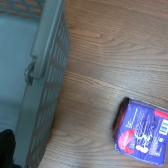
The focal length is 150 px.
The straight-line distance between the gripper tips and the purple packet @ 144,131 is 29 centimetres.
